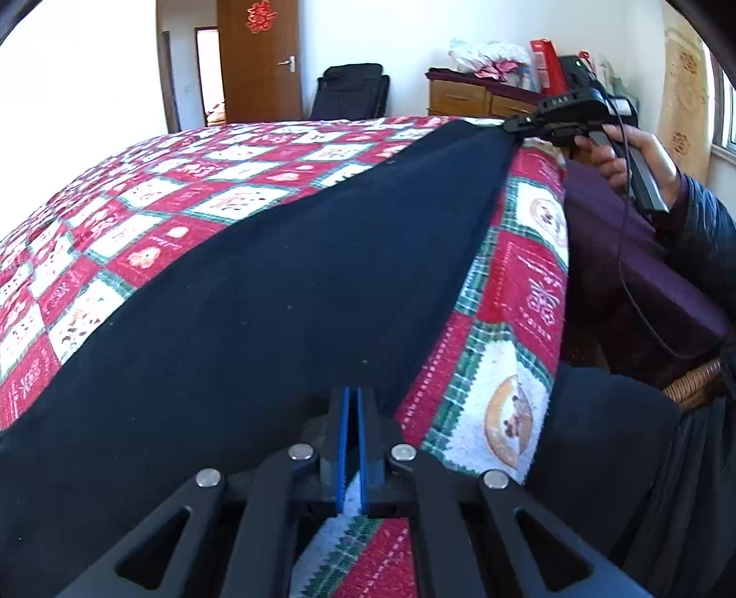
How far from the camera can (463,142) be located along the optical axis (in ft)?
0.98

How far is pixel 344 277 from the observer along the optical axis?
0.17 m

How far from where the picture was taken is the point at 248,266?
16.7 centimetres

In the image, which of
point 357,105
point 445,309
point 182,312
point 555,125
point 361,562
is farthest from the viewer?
point 357,105

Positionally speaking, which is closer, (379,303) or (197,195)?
(379,303)

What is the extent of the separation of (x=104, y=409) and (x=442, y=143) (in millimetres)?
376

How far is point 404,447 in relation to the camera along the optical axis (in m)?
0.08

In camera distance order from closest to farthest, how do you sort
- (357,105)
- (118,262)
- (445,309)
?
(445,309)
(118,262)
(357,105)

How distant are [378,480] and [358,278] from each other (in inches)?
4.75

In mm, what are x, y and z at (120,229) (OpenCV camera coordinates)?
(-283, -86, 250)

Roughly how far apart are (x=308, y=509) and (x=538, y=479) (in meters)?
0.14

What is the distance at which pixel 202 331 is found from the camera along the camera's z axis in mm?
132

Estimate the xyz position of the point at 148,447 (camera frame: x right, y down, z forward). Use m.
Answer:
(-0.092, 0.061, 0.087)

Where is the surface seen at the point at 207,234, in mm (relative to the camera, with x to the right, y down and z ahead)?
(-134, -57, 221)

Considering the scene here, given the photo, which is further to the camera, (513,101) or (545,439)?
(513,101)

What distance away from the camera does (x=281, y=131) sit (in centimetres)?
59.8

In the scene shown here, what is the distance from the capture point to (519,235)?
21.8 cm

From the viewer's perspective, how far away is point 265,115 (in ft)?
7.40

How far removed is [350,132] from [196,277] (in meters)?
0.46

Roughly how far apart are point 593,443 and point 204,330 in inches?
9.88

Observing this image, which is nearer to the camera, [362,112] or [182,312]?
[182,312]

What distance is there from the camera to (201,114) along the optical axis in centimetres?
319.8

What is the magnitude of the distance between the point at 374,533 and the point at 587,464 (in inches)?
5.69
